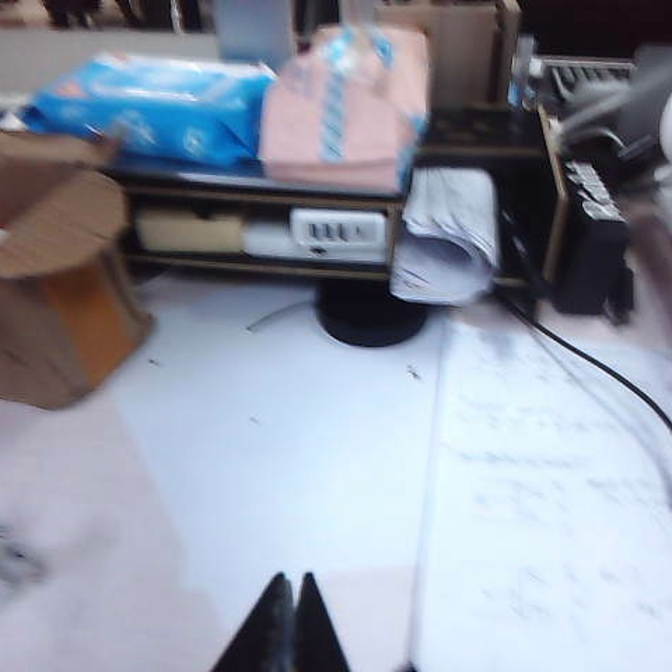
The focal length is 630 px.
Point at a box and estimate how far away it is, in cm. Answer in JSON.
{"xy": [28, 322], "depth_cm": 41.2}
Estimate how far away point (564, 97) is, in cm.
93.6
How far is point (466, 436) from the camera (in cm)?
45.1
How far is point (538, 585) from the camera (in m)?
0.362
